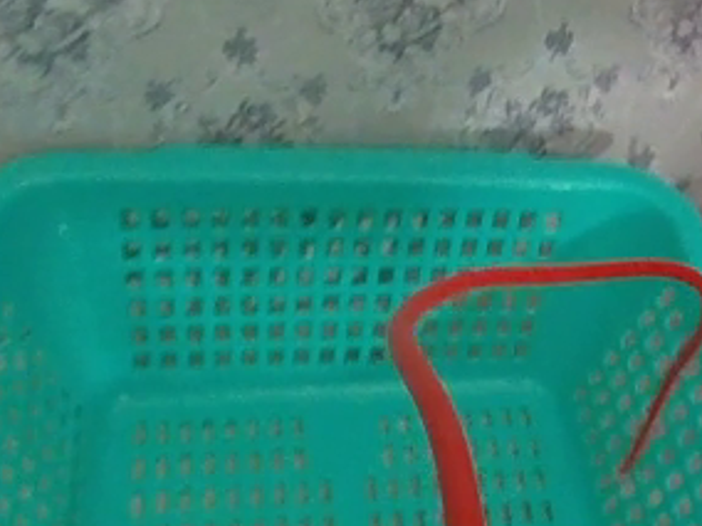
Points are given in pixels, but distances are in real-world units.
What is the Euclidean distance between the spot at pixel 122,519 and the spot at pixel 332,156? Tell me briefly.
Around 16 cm.

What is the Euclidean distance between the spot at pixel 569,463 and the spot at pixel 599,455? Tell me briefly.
Around 2 cm.

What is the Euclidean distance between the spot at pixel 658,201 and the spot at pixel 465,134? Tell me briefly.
Around 8 cm.

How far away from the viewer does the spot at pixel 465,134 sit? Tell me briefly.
Around 39 cm.

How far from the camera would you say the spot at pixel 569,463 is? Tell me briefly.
That's 40 cm.

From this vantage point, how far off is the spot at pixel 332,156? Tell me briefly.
Its depth is about 36 cm.

